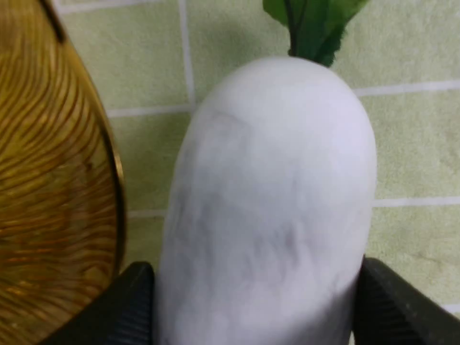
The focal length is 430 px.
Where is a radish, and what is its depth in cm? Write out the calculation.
Location: (266, 228)
Edge pixels: (177, 161), (374, 188)
Size in pixels = sqrt((374 - 177)^2 + (188 - 161)^2) = 199 px
True size ≈ 5.0 cm
Depth = focal length * true size / size in pixels = 430 * 5.0 / 199 = 10.8 cm
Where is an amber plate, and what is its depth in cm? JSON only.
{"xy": [24, 204], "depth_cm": 18.0}
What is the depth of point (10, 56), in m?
0.173
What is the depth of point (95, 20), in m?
0.167
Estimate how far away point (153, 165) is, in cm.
17.1
